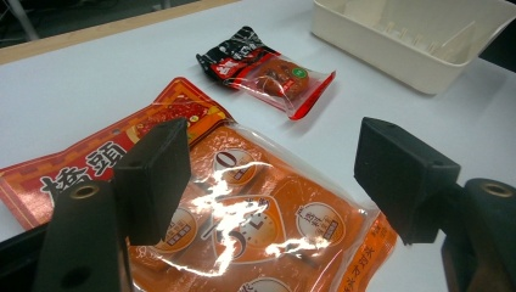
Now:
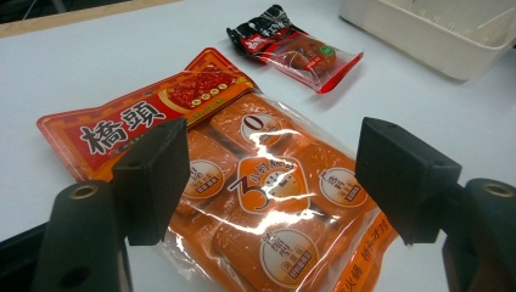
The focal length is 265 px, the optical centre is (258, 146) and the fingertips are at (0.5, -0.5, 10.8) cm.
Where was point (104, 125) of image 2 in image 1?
[67, 172]
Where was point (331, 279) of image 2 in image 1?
out of view
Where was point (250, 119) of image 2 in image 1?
[222, 156]
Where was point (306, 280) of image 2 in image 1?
out of view
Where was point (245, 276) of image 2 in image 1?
out of view
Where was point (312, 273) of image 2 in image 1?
out of view
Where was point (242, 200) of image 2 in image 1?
[217, 248]
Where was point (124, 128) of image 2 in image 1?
[90, 174]
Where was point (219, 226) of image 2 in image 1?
[193, 282]
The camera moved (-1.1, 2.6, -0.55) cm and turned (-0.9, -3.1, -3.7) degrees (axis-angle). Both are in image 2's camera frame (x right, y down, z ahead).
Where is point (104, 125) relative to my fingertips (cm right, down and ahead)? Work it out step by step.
In image 1: (67, 172)
Lens distortion: small
With the camera's turn undone = (67, 172) rotated by (0.9, 3.1, 3.7) degrees = (87, 155)
Parallax in y = 155 - 125 = 30 px
Pixels from centre = 155 - 146 = 9 px
Depth = (focal length * move down - pixels from centre * move ahead) / parallax = (265 * 2.6 - 9 * (-0.55)) / 30 = (689 - (-4.95)) / 30 = 693.95 / 30 = 23.1 cm
Right of the camera = (x - centre x) * depth / focal length = (104 - 258) * 23.1 / 265 = -13.4 cm
Down from the camera = (y - centre y) * depth / focal length = (125 - 146) * 23.1 / 265 = -1.8 cm
From the fingertips = (right, down, depth) - fingertips = (-13.4, -1.8, 23.1) - (0.5, -0.5, 10.8) = (-13.9, -1.3, 12.3) cm
Is that point where the fingertips would close? no
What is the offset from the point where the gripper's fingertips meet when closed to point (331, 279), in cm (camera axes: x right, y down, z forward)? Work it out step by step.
In image 1: out of view, so can't triangulate
Depth by eye ≈ 15.8 cm
Right of the camera = (x - centre x) * depth / focal length = (331 - 258) * 15.8 / 265 = 4.4 cm
Down from the camera = (y - centre y) * depth / focal length = (279 - 146) * 15.8 / 265 = 7.9 cm
From the fingertips = (right, down, depth) - fingertips = (4.4, 7.9, 15.8) - (0.5, -0.5, 10.8) = (3.9, 8.4, 5.0) cm
Is that point where the fingertips would close? no
